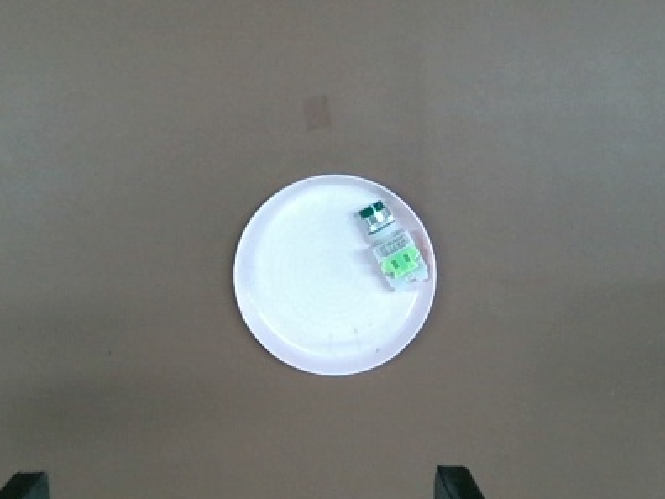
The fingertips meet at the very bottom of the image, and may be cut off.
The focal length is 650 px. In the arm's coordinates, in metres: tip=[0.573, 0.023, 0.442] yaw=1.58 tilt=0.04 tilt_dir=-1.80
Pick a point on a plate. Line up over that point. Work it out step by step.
Plate: at (318, 301)
Spot straight below the gripper: (296, 267)
Error right in the picture ~ 0.020 m
Error up in the picture ~ -0.032 m
Picture right, in the arm's axes = (cos(yaw), sin(yaw)) = (cos(1.58), sin(1.58)) = (-0.009, 1.000)
Picture up, in the arm's axes = (-sin(yaw), cos(yaw)) = (-1.000, -0.009)
Move = error right * picture right + error up * picture up = 0.020 * (-0.009, 1.000) + (-0.032) * (-1.000, -0.009) = (0.032, 0.020) m
Target = tip + move = (0.573, 0.023) + (0.032, 0.020) = (0.605, 0.043) m
Distance to move = sqrt(0.032**2 + 0.020**2) = 0.038 m
Lined up before the move (within 0.02 m)? 0.038 >= 0.02, so no
